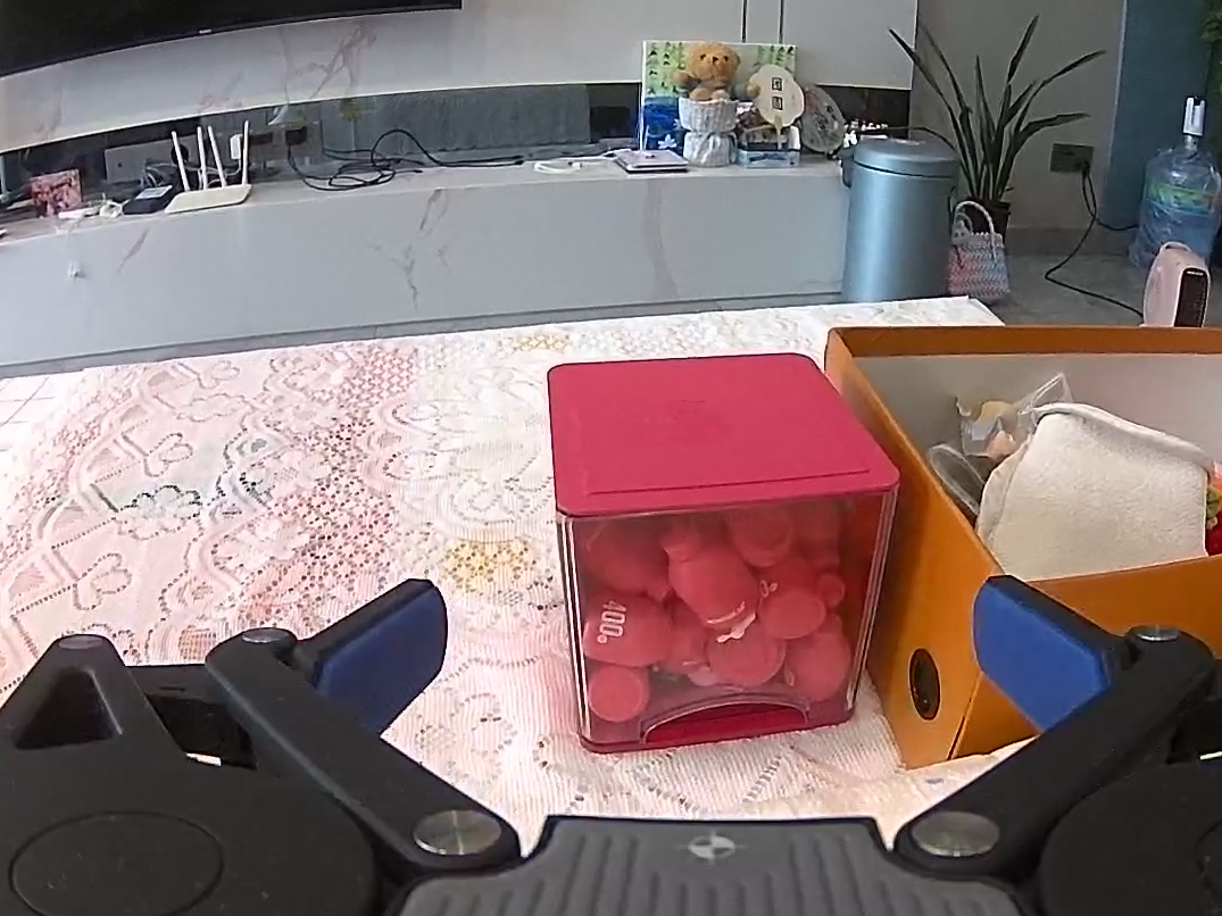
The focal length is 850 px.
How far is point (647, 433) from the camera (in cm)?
29.8
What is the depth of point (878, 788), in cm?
27.5
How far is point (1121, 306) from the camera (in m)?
2.057
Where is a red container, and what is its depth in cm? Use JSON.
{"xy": [721, 494], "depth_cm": 26.5}
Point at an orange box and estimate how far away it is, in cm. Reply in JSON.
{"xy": [1182, 381], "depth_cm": 44.5}
